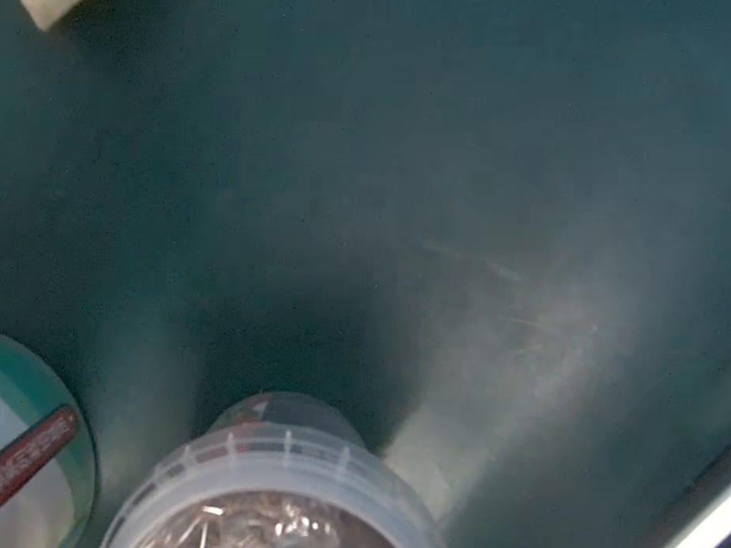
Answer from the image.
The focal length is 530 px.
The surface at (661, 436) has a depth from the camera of 16.7 cm.
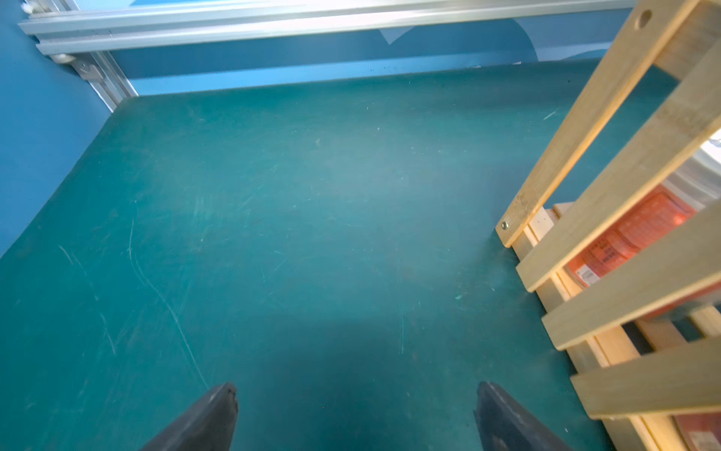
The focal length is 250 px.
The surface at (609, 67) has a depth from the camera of 10.9 cm.
